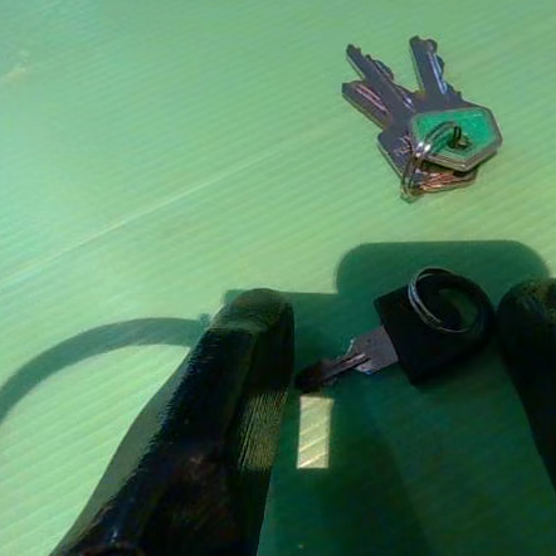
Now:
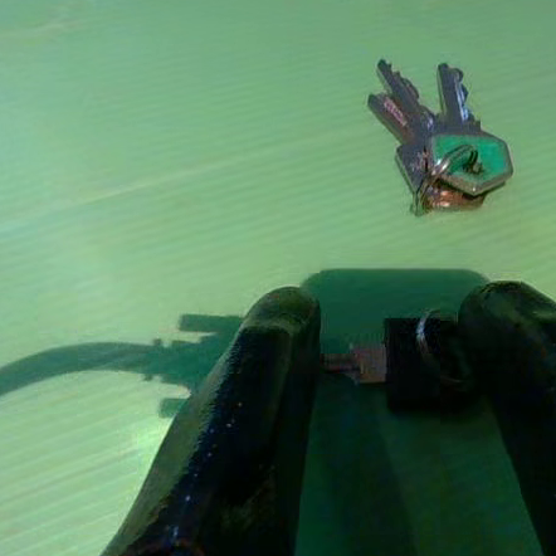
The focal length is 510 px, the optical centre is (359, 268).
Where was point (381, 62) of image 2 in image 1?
[350, 47]
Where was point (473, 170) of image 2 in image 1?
[460, 145]
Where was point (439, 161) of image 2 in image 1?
[421, 143]
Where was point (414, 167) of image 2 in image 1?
[398, 153]
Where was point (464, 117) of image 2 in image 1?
[443, 90]
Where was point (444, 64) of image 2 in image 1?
[416, 37]
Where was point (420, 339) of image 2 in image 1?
moved
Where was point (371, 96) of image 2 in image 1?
[344, 85]
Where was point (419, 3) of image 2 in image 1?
out of view
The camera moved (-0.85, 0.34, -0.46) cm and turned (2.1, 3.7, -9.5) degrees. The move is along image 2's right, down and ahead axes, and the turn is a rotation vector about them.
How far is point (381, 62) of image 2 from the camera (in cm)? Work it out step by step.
Match in image 1: (350, 47)
Lens distortion: small
With the camera's turn undone = (350, 47) rotated by (-2.1, -3.7, 9.5) degrees = (352, 67)
Parallax in x = 352 - 381 = -29 px
Pixels from centre = 352 - 359 = -7 px
Depth = (focal length × move right - pixels from centre × move ahead) / parallax = (510 × (-0.85) - (-7) × (-0.46)) / (-29) = (-433.5 - 3.22) / (-29) = -436.72 / (-29) = 15.1 cm
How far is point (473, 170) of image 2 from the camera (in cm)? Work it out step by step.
Match in image 1: (460, 145)
Lens distortion: small
With the camera's turn undone = (460, 145) rotated by (-2.1, -3.7, 9.5) degrees = (443, 181)
Parallax in x = 443 - 473 = -30 px
Pixels from centre = 443 - 359 = 84 px
Depth = (focal length × move right - pixels from centre × move ahead) / parallax = (510 × (-0.85) - 84 × (-0.46)) / (-30) = (-433.5 - (-38.64)) / (-30) = -394.86 / (-30) = 13.2 cm
